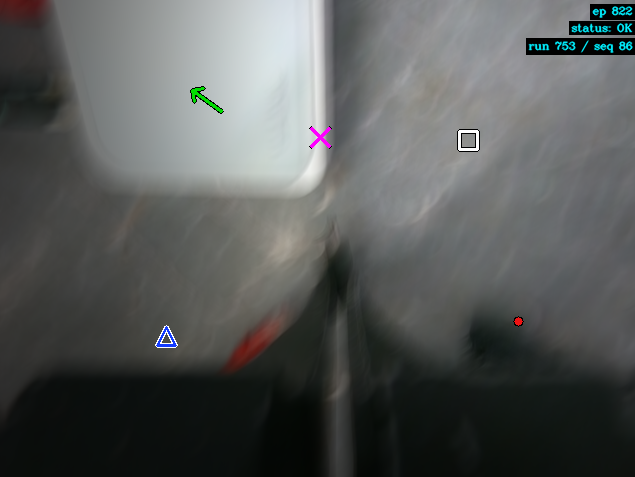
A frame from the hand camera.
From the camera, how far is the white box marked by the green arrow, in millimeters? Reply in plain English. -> The camera sees the white box marked by the green arrow at a depth of 116 millimetres.
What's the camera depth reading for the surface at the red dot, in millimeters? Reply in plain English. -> From the viewpoint of this photo, the surface at the red dot is 154 millimetres away.
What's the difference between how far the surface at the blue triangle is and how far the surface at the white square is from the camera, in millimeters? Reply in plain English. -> Behind the surface at the white square, at a greater camera distance, sits the surface at the blue triangle, by 41 millimetres.
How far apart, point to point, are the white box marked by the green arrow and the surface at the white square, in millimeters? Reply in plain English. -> The direct distance between the white box marked by the green arrow and the surface at the white square works out to 84 millimetres.
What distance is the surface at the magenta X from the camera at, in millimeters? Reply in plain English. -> The surface at the magenta X lies at roughly 118 millimetres from the camera.
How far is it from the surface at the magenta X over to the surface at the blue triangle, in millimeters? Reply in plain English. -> A string stretched from the surface at the magenta X to the surface at the blue triangle would measure 108 millimetres.
